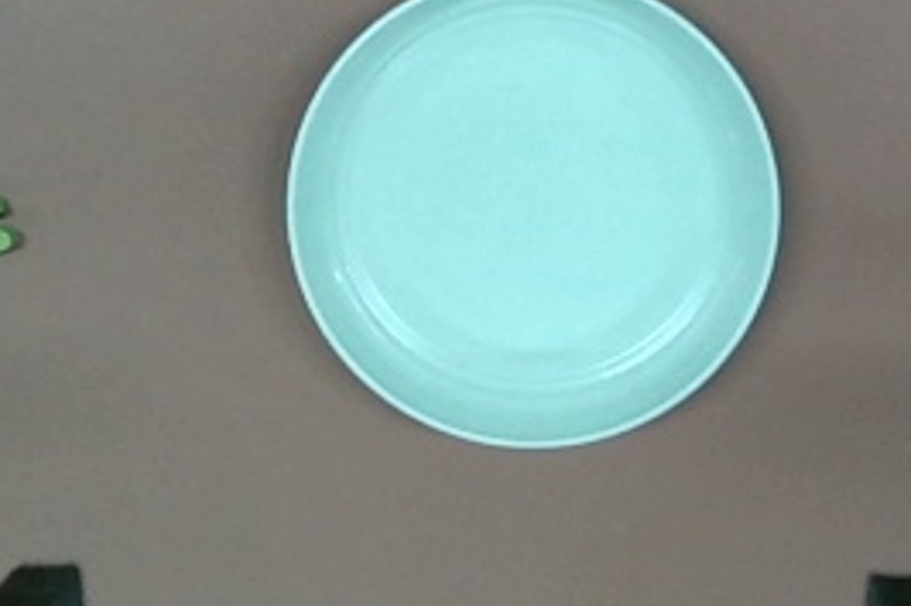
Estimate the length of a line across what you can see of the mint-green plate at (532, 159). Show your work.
Actual span ~ 19.9 cm
Edge pixels: (289, 208), (779, 208)
Span in the image = 779 - 289 = 490 px
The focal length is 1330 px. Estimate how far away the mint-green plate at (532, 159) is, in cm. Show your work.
Depth = focal length * actual span / span in the image = 1330 * 19.9 / 490 = 54.0 cm
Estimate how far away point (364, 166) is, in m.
0.551
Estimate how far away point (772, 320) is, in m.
0.569
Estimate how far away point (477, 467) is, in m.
0.581
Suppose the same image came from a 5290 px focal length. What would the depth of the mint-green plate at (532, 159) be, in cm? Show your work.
Depth = focal length * actual span / span in the image = 5290 * 19.9 / 490 = 214.8 cm
